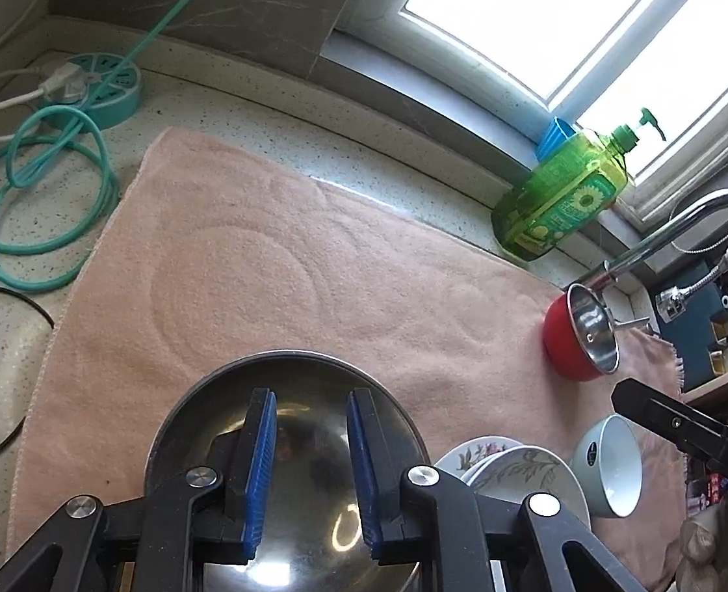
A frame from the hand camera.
What's the depth of the spot at pixel (123, 25) in this frame? Use centimetres. Roughly is fine. Return JSON.
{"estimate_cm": 32}
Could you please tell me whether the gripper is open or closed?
It is open.
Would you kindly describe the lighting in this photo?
Bright daylight comes through the window, which looks washed out, while the rest of the scene is clearly visible.
What is the distance between the pink towel located at (255, 269) and the spot at pixel (234, 327), measured point to point? Use centimetres. Roughly is fine. Return JSON.
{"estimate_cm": 5}
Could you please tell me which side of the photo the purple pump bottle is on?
The pump bottle is actually green rather than purple, and it is on the right side.
